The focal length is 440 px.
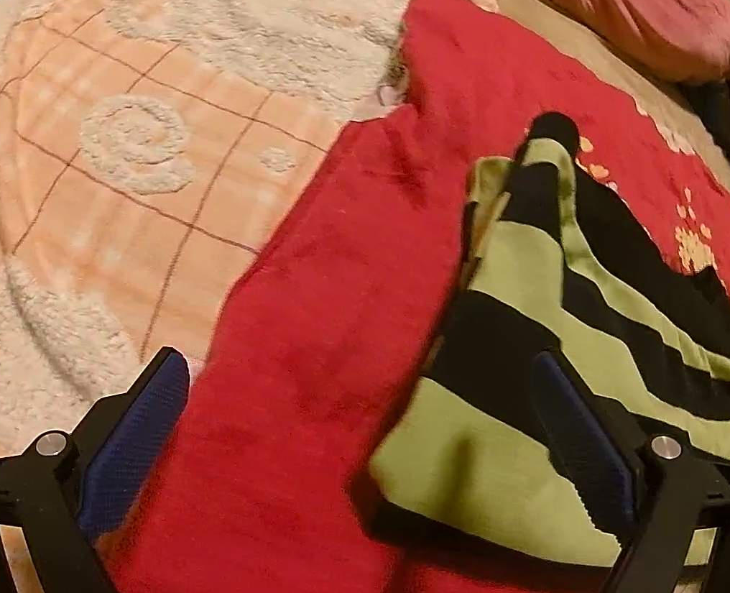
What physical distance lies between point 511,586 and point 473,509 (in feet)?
0.22

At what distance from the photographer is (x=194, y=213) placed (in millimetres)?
192

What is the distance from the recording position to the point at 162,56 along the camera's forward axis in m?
0.22

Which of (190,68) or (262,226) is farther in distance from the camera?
(190,68)

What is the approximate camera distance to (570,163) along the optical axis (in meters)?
0.20

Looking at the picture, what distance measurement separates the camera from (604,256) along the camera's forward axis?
244mm

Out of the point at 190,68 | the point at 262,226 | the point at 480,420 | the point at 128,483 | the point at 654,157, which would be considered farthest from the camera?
the point at 654,157

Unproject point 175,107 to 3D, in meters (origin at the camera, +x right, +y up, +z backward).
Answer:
(-0.105, 0.102, -0.212)

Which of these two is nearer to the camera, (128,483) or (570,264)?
(128,483)

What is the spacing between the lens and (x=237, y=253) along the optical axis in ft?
0.63

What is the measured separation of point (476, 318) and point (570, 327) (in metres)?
0.07

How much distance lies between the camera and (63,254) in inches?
6.29

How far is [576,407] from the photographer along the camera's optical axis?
8.7cm

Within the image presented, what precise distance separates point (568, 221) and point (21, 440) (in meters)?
0.28

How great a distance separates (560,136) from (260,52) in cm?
19.8

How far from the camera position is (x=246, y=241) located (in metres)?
0.20

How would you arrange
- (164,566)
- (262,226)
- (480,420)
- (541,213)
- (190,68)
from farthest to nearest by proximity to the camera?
1. (190,68)
2. (262,226)
3. (541,213)
4. (480,420)
5. (164,566)

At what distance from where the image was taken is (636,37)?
21.65 inches

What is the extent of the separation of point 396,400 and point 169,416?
9.8cm

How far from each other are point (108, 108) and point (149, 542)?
209 millimetres

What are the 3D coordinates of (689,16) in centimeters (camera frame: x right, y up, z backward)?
(60.4, 47.9, -51.8)

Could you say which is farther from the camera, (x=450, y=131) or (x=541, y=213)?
(x=450, y=131)

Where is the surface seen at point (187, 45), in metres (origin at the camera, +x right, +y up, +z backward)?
(-0.115, 0.158, -0.235)
